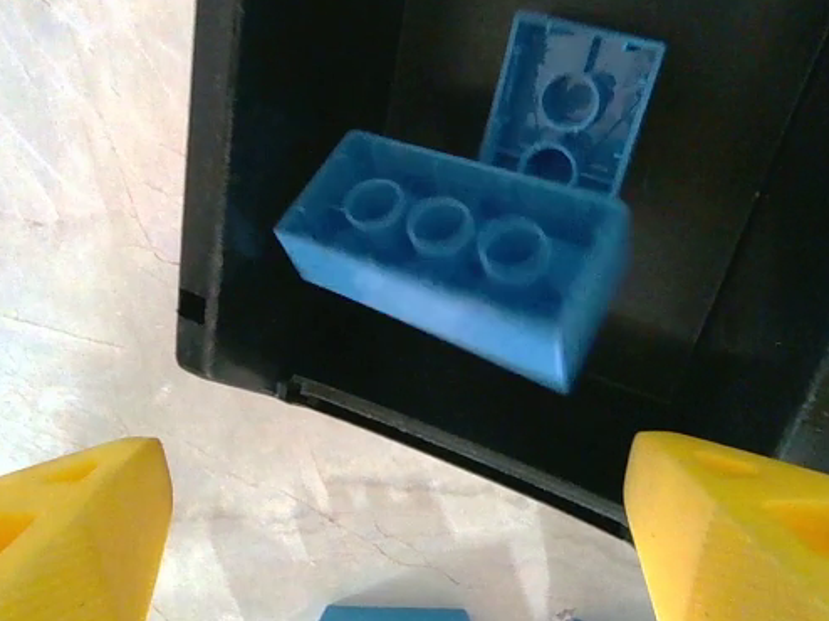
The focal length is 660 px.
Q1. If you index the photo as a matrix with rows counted from the top, does the blurred blue lego at (x=452, y=257) sit in an earlier row than the smaller blue brick at (x=569, y=103)?
Options: yes | no
A1. no

Q2. Would the left arm have the shorter reach to the black bin at (x=234, y=69), if arms stood at the photo's left and right edges?
Options: yes | no
A2. yes

